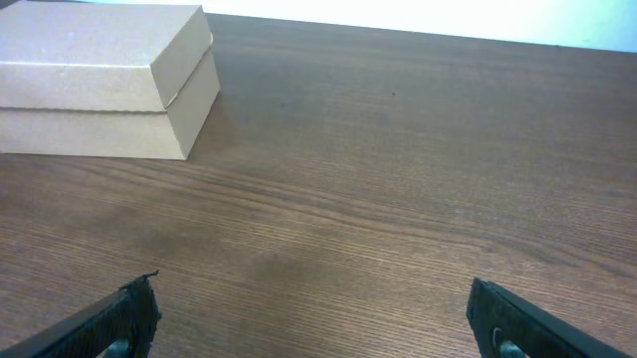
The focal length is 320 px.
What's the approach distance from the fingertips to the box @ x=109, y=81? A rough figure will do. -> 0.20m.
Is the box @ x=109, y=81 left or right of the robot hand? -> That's left.
